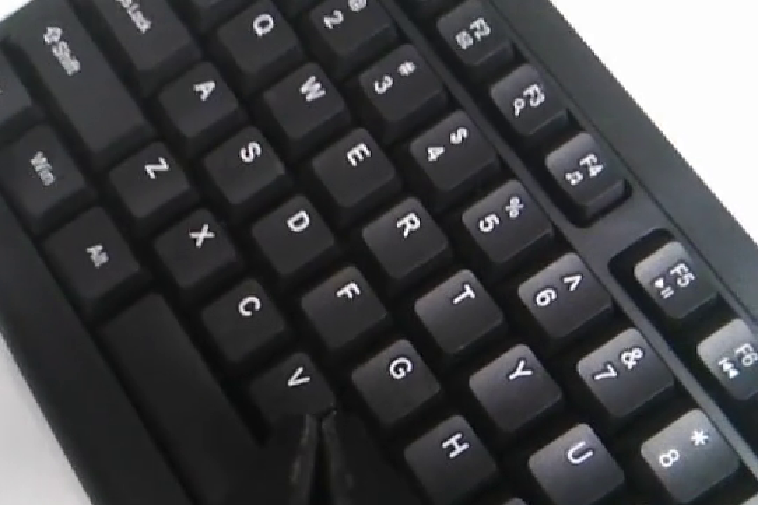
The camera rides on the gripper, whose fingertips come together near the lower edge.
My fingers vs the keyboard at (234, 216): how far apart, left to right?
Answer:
1.8 cm left
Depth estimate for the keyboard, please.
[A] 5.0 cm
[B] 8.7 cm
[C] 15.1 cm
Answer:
C
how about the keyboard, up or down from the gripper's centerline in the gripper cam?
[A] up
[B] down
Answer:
A
